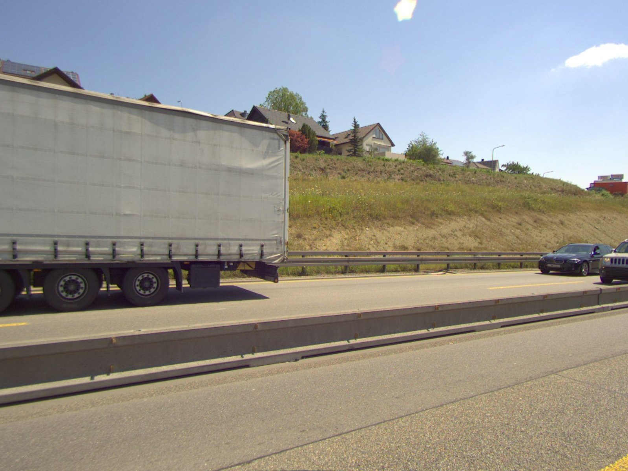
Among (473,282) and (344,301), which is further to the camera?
(473,282)

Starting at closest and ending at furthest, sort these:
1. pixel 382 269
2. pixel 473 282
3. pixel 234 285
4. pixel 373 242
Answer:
pixel 234 285 → pixel 473 282 → pixel 382 269 → pixel 373 242

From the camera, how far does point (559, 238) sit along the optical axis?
33376mm

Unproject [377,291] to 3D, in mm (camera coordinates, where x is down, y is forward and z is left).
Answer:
(1429, 10386, -1693)

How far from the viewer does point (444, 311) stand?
6.22 meters

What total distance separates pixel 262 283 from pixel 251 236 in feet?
8.36

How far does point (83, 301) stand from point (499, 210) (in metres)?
34.4

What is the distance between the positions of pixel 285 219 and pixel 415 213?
19.7 meters

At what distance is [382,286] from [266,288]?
3395 millimetres

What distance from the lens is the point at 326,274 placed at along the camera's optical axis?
45.2 ft

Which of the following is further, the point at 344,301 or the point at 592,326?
the point at 344,301

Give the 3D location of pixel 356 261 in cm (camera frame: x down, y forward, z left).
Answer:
(103, 1564, -174)

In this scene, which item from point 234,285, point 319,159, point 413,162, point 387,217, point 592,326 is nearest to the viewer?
point 592,326

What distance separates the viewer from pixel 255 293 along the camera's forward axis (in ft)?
31.3

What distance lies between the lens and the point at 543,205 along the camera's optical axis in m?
41.3

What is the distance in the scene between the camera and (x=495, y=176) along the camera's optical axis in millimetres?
58348

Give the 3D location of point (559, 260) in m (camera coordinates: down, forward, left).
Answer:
(1.13, 18.49, -11.55)

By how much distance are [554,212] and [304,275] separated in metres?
37.1

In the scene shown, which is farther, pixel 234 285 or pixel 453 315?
pixel 234 285

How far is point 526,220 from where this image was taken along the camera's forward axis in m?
34.8

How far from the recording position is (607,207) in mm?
51810

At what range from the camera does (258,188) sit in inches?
354

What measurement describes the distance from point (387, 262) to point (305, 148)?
8.72m
